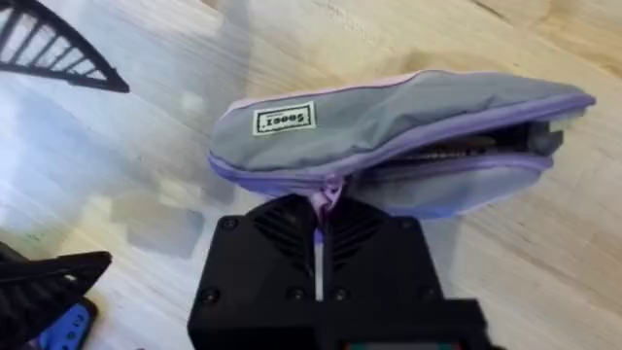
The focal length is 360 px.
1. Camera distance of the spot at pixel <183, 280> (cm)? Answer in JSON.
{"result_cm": 31.4}
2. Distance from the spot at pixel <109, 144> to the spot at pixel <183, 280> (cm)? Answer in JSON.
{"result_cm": 13.5}
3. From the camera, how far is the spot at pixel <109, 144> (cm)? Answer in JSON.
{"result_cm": 30.7}
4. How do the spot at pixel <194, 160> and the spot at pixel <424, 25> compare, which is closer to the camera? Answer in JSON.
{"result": "spot at pixel <424, 25>"}
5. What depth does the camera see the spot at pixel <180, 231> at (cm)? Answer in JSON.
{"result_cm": 30.8}
